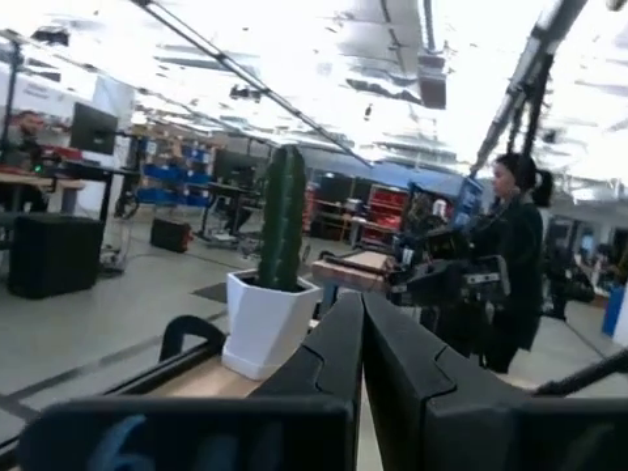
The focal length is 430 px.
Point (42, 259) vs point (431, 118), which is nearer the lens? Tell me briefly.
I'd say point (42, 259).
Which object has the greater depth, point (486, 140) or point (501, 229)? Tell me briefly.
Point (486, 140) is the farther one.
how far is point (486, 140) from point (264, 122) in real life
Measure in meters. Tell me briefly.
It comes to 2.69 m.
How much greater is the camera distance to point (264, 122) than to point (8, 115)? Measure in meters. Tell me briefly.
Looks like 1.41 m.
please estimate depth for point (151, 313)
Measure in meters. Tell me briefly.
About 3.37 m.
